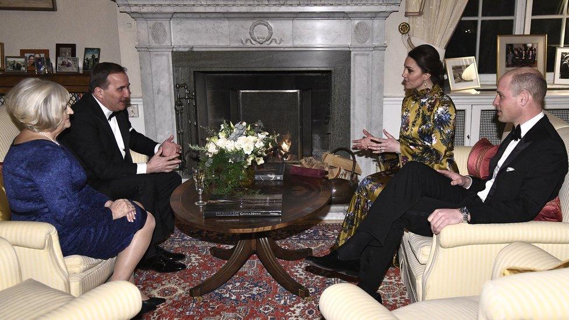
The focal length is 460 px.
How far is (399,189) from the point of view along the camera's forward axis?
2.28 m

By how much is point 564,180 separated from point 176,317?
206cm

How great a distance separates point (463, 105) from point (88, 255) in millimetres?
3153

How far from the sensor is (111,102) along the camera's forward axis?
2.85 meters

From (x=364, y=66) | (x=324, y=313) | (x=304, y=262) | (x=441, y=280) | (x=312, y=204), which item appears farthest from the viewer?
(x=364, y=66)

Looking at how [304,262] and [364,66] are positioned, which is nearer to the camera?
[304,262]

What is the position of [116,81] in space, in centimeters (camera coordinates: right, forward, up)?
(-104, 281, 48)

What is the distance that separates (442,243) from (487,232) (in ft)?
0.63

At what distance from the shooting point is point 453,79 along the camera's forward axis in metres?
4.10

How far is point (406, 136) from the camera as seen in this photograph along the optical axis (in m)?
2.88

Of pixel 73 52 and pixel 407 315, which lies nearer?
pixel 407 315

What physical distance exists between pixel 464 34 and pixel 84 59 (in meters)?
3.55

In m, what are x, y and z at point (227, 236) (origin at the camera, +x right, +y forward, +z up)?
(-0.42, 3.35, -0.57)

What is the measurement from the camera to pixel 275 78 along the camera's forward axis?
4.27 meters

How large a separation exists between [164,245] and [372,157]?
6.45ft

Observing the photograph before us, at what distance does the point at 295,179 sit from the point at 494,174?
1.12 m

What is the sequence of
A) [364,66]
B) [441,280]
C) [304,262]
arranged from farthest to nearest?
1. [364,66]
2. [304,262]
3. [441,280]

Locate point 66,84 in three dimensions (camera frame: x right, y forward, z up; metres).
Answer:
(-1.93, 4.02, 0.67)

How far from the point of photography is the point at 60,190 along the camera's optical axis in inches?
75.5

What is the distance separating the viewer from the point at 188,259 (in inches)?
119

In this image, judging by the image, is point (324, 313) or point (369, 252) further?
point (369, 252)

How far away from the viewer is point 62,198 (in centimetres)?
193

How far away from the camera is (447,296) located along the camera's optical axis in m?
2.04
